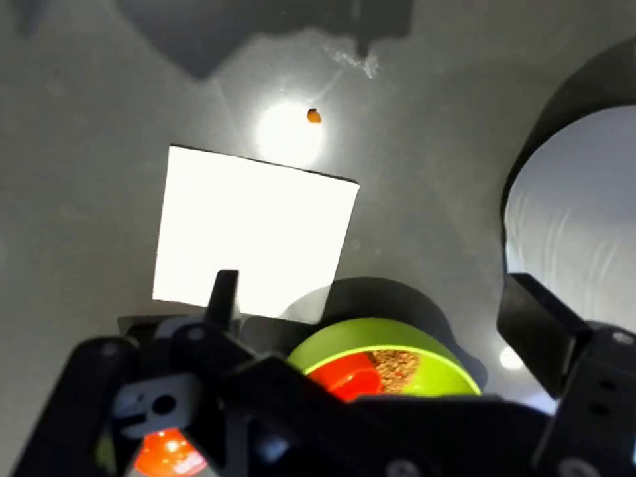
> Is the spot at (170, 347) nearer to the point the photo was taken from than the napkin seen at (249, 225)? Reply YES or NO.
YES.
> does the small orange crumb seen at (315, 116) sit closer to the lens than the spot at (599, 250) does
Reply YES or NO.
NO.
> What depth would a depth sensor at the camera report for the spot at (24, 425) in inches?
19.5
> Could you work out the distance between the napkin seen at (249, 225) and the small orange crumb seen at (315, 116) in inches?
4.3
> Less than 30 in between the lens and the spot at (496, 89)? Reply YES or NO.
YES.
> Quick one: depth of the spot at (51, 173) in inches?
15.5
> Say the depth of the spot at (11, 330). (in inches)
17.7
